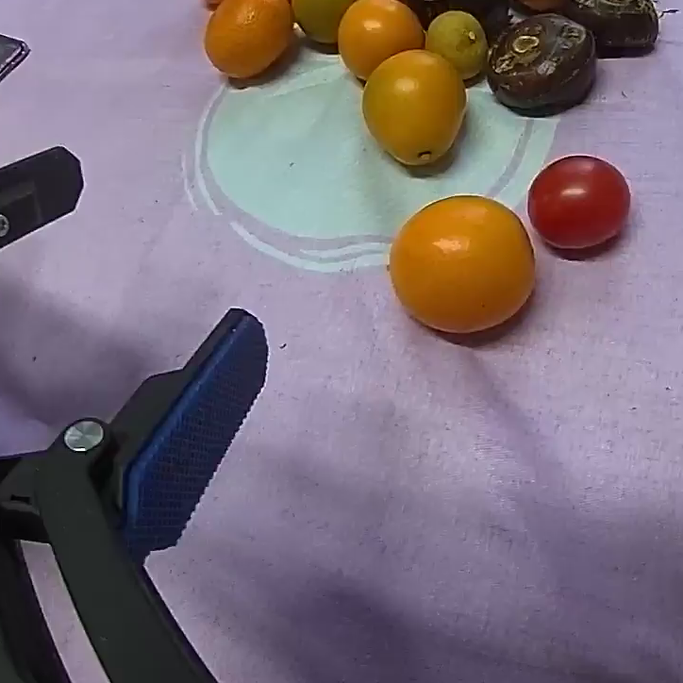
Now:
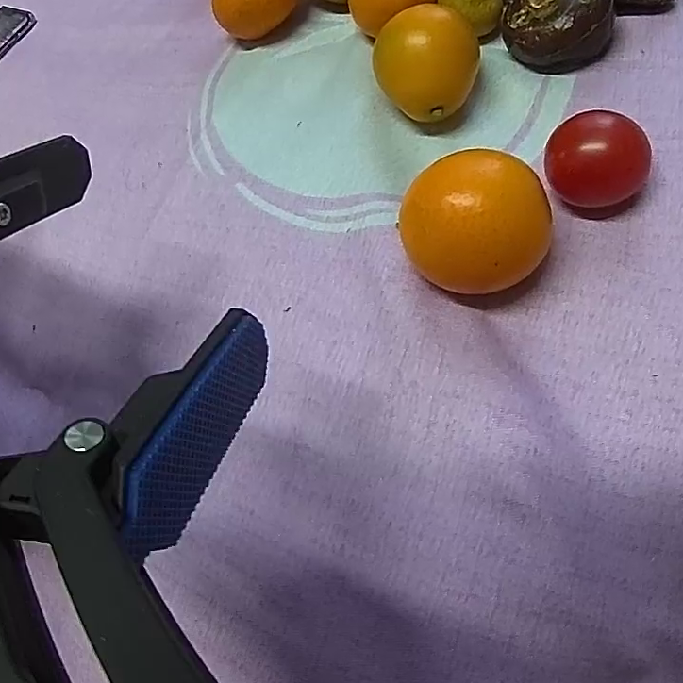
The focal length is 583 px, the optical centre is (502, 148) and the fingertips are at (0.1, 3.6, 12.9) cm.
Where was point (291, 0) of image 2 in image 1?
[283, 40]
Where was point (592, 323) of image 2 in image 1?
[575, 358]
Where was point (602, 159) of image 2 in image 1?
[583, 203]
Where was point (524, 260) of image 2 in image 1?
[509, 300]
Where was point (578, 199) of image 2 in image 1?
[560, 241]
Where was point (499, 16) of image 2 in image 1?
[484, 60]
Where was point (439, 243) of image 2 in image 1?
[428, 284]
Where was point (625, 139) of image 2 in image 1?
[605, 183]
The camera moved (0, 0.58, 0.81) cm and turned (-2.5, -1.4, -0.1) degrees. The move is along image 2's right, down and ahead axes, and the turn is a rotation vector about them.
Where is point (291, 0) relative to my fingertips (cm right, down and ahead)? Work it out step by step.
Match in image 1: (283, 40)
Lens distortion: too large to triangulate
Depth by eye: about 23.7 cm
Right of the camera: about -9.2 cm
Down from the camera: about -6.5 cm
Offset = (right, down, depth) - fingertips = (-9.2, -6.5, 23.7) - (0.1, 3.6, 12.9) = (-9.3, -10.1, 10.8) cm
Between the fingers? no
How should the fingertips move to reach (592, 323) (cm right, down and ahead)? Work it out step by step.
Match in image 1: (575, 358)
Lens distortion: small
With the camera's turn undone = (575, 358) rotated by (2.5, 1.4, 0.1) degrees = (588, 330)
Shift in y = 330 - 323 = 7 px, too small to triangulate
Depth by eye: about 14.7 cm
Right of the camera: about 2.4 cm
Down from the camera: about 4.6 cm
Offset = (right, down, depth) - fingertips = (2.4, 4.6, 14.7) - (0.1, 3.6, 12.9) = (2.3, 1.0, 1.8) cm
Between the fingers? maybe
